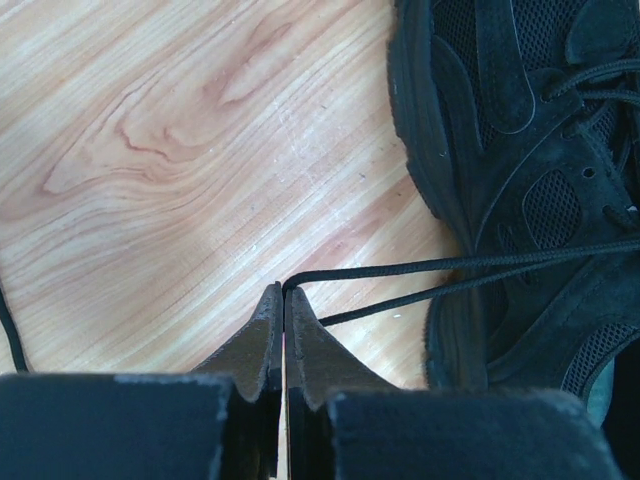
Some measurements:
the spot at (503, 371) camera range: 202 millimeters
estimated depth of the spot at (427, 67): 186 millimeters
measured depth of the spot at (620, 343): 169 millimeters
deeper of the spot at (378, 218) and the spot at (175, 190): the spot at (378, 218)
depth at the spot at (173, 144): 187 millimeters
